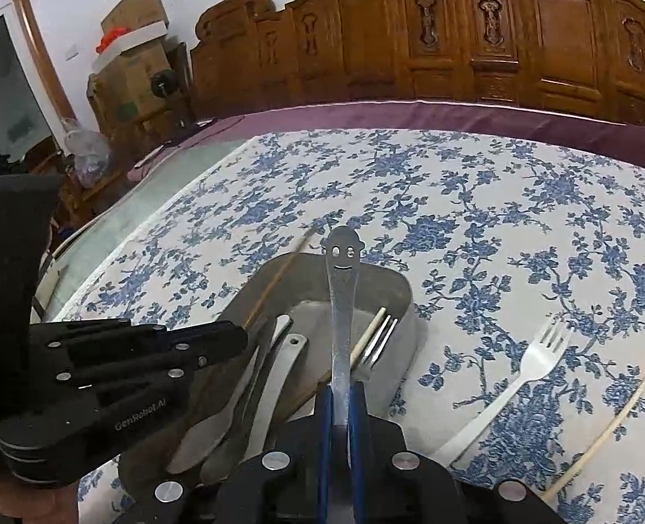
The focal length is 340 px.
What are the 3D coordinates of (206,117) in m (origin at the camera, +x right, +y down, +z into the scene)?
(-0.640, -0.820, 1.720)

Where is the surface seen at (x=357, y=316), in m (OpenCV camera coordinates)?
(0.027, 0.042, 0.265)

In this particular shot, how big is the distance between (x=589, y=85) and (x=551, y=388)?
1.058 m

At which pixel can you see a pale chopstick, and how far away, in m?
(606, 432), 0.137 m

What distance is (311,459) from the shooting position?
0.077m

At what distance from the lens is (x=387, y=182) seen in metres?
0.423

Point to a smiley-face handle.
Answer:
[342, 290]

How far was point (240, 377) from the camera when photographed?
0.246 metres

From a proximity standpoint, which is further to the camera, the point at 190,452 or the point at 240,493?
the point at 190,452

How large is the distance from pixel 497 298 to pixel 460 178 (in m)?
0.200

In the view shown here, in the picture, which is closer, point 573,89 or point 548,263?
point 548,263

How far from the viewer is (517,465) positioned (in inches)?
5.84

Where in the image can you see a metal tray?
(406, 302)

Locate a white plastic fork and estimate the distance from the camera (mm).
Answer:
(541,360), 189 mm

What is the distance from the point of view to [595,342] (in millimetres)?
187

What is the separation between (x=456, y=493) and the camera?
59 mm

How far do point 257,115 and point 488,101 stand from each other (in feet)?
3.185

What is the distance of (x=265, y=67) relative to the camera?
54.02 inches

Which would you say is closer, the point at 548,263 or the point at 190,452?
the point at 190,452

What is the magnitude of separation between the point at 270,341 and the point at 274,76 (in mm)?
1439

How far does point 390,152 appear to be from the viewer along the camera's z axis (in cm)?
48.9
